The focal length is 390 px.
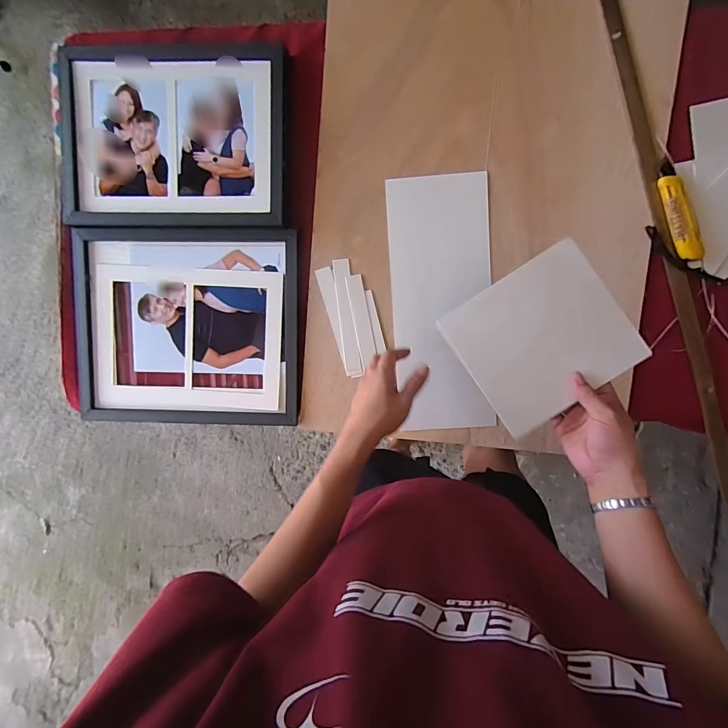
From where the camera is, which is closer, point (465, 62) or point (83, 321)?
point (465, 62)

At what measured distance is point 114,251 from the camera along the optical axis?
611 millimetres

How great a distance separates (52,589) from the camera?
151.7 cm

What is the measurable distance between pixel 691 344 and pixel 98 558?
6.411 ft

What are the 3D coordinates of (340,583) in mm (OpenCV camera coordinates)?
(-19, 174, 308)

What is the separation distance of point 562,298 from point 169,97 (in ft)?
2.09

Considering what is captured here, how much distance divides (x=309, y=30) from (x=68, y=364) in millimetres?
651

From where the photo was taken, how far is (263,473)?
4.650 feet

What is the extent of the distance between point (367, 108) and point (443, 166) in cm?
14.2

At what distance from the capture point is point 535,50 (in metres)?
0.57

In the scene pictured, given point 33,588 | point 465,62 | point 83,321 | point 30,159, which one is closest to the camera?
point 465,62

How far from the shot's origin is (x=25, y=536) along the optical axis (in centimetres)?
151.1

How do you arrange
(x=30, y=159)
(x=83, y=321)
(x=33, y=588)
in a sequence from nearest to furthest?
1. (x=83, y=321)
2. (x=30, y=159)
3. (x=33, y=588)

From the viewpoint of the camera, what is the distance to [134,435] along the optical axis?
1.44 meters

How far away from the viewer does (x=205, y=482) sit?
143.5 centimetres

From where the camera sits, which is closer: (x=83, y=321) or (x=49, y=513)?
(x=83, y=321)

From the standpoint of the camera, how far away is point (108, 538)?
1.50 m

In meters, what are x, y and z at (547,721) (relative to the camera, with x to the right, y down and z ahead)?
(0.098, 0.192, 0.208)

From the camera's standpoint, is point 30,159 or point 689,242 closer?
point 689,242

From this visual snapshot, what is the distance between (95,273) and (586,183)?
781mm

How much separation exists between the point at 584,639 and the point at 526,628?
54 millimetres

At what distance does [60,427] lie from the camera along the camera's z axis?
1.44 meters

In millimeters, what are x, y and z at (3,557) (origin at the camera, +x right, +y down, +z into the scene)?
(-1439, 773, 1547)
